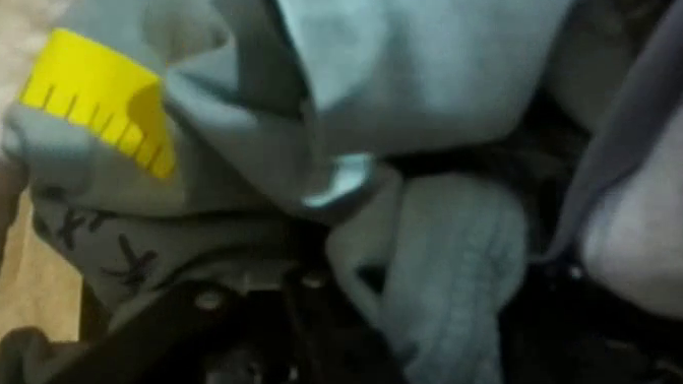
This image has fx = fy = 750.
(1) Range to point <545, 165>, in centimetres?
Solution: 13.8 centimetres from the camera.
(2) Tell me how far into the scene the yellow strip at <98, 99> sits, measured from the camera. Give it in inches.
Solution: 5.7 inches or so.
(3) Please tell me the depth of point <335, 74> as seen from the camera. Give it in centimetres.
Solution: Roughly 12.0 centimetres.
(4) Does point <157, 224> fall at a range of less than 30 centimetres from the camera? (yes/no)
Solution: yes
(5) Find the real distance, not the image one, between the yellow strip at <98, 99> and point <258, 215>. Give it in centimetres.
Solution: About 4.0 centimetres, straight-line.
